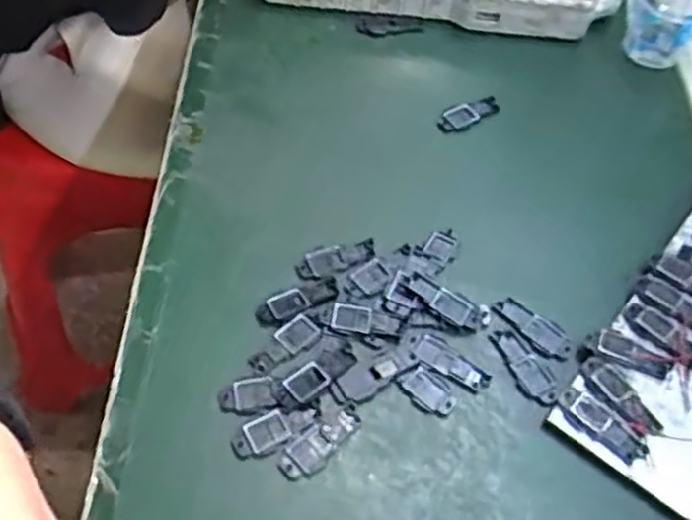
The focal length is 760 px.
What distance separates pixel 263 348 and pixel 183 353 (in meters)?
0.035

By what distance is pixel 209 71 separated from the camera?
44.0 cm

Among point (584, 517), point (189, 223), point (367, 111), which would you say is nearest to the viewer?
point (584, 517)

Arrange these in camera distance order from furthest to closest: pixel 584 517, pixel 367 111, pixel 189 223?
pixel 367 111 → pixel 189 223 → pixel 584 517

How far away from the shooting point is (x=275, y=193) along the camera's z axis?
39.5 cm

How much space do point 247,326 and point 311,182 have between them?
9.3 centimetres

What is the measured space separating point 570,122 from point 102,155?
46.0cm

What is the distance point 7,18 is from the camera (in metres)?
0.647

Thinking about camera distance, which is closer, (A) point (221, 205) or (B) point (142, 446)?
(B) point (142, 446)

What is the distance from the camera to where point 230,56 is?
449 mm

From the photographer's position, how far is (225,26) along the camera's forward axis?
0.463 metres

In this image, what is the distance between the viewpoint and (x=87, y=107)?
679 mm

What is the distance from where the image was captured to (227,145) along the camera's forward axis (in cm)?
41.1

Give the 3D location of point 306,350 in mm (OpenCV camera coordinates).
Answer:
(-18, 41, 341)

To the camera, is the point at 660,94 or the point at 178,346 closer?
the point at 178,346

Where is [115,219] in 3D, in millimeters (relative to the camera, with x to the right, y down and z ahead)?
(-238, -41, 784)

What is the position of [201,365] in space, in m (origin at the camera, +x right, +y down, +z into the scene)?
(-0.063, 0.046, 0.333)

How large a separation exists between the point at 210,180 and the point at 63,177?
42.5 cm

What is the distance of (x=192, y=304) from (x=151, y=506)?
9.2cm

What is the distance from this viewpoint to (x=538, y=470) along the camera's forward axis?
0.322 meters

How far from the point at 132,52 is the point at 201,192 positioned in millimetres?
283

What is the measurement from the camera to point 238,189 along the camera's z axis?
394mm
